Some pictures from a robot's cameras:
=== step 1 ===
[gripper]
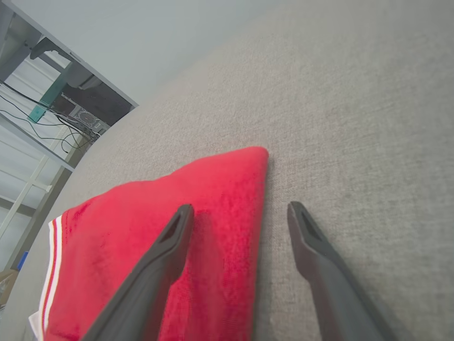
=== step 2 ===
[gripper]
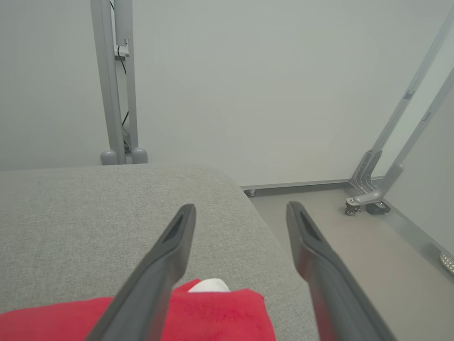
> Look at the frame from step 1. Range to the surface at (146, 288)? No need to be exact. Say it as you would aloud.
seven centimetres
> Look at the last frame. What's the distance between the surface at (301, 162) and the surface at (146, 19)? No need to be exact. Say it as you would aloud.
sixty-four centimetres
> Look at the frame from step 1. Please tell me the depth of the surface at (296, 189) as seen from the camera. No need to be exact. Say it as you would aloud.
twelve centimetres
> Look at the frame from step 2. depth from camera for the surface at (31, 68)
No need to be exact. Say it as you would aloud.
forty-five centimetres
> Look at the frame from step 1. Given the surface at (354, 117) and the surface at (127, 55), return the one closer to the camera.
the surface at (354, 117)
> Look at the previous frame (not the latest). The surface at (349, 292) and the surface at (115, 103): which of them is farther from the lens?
the surface at (115, 103)
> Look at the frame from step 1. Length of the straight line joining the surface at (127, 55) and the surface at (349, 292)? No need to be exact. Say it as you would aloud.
seventy-two centimetres
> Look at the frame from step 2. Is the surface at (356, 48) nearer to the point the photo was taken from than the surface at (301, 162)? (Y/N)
Y
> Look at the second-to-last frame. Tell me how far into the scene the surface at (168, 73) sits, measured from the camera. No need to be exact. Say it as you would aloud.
sixty-six centimetres
